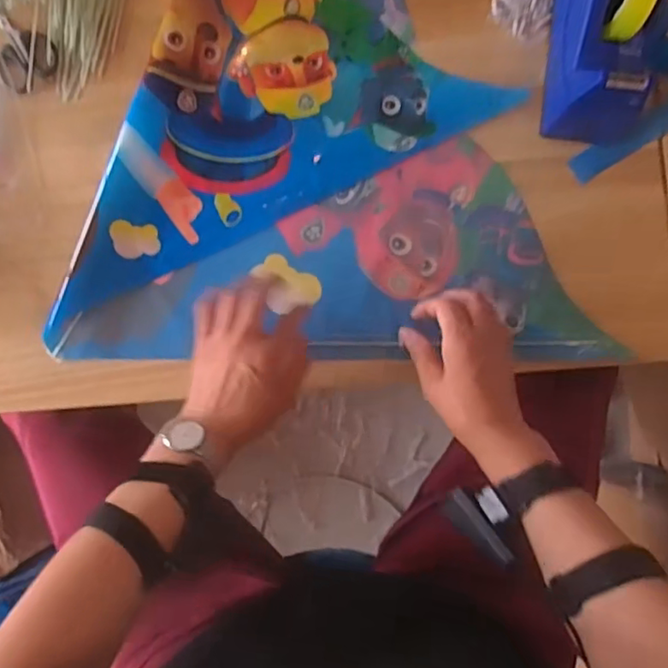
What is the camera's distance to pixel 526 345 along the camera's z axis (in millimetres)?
591

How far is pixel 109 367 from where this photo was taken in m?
0.58

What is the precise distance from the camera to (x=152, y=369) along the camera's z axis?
58.8 centimetres

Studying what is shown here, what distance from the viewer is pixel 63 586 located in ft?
1.21

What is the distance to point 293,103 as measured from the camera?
62.0 cm

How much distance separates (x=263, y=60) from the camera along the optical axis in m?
0.62

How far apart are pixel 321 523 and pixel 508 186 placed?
0.72m

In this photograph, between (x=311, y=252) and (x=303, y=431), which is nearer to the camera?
(x=311, y=252)

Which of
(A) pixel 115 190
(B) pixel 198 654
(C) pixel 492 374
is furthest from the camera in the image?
(A) pixel 115 190

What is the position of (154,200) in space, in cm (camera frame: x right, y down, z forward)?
(-17.8, -13.0, 58.8)

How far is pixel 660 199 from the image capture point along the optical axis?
2.059 feet

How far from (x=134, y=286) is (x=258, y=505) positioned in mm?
621

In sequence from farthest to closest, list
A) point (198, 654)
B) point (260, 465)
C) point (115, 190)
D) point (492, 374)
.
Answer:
point (260, 465)
point (115, 190)
point (492, 374)
point (198, 654)

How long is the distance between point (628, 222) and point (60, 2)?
0.61 m

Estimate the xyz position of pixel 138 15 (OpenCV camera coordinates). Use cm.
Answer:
(-20.3, -32.6, 62.1)

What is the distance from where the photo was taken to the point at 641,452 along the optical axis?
3.556 ft

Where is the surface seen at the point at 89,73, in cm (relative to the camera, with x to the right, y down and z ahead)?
(-25.2, -26.7, 61.4)

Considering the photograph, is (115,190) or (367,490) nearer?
(115,190)

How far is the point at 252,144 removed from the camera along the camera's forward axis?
612mm

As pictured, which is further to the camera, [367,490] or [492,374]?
[367,490]

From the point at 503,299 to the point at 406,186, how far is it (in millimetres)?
148

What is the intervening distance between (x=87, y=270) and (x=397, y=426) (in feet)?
2.31

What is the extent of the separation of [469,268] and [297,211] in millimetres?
179
